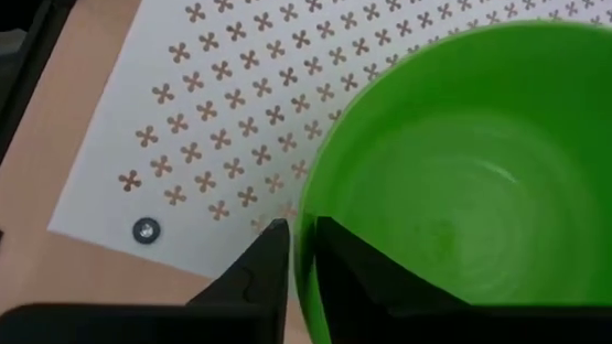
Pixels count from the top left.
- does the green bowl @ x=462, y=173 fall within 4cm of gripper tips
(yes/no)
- No
